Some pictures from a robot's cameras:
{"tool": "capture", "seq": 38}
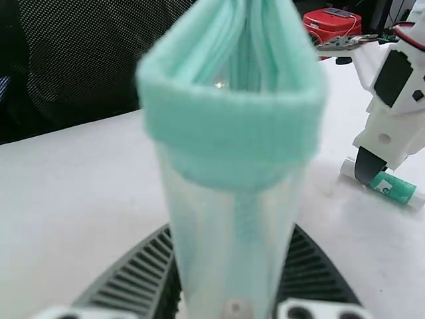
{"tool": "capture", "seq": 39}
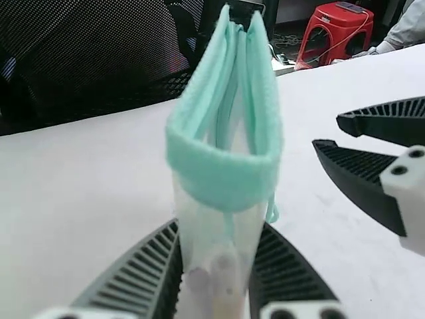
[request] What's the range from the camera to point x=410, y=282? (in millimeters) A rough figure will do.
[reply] 234
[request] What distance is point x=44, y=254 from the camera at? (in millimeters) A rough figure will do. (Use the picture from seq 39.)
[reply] 271
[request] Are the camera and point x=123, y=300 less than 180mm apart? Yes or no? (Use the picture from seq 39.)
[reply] yes
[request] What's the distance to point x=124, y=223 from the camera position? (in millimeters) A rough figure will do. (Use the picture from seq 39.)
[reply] 286
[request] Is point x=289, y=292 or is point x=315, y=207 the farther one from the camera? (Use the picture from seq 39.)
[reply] point x=315, y=207
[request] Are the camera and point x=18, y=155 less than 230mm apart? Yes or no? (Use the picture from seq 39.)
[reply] no
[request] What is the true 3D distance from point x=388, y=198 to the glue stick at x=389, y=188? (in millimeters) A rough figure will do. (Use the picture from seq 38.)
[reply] 10
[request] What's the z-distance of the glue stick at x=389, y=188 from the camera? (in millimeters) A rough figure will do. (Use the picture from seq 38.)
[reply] 274
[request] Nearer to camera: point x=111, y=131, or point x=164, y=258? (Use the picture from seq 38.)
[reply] point x=164, y=258
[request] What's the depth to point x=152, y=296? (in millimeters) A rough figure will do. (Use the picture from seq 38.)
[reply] 98
